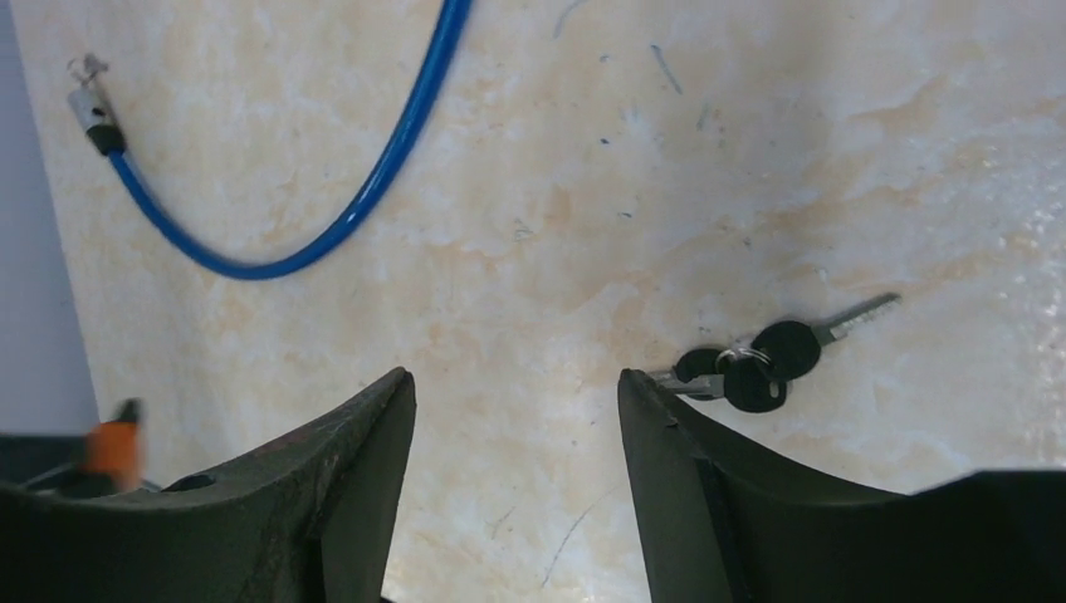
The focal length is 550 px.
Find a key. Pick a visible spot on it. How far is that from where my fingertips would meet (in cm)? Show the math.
Where the fingertips would meet: at (518, 380), depth: about 14.9 cm
Key: at (757, 395), depth: about 21.6 cm
Ahead = object depth - fingertip depth = 21.6 - 14.9 = 6.7 cm
Right of the fingertips: about 9.3 cm
Down from the fingertips: about 1.5 cm
Total distance = sqrt(ahead^2 + right^2 + down^2) = sqrt(6.7^2 + 9.3^2 + 1.5^2) = 11.6 cm
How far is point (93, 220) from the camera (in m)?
0.57
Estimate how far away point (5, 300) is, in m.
0.62
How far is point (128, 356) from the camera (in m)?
0.58
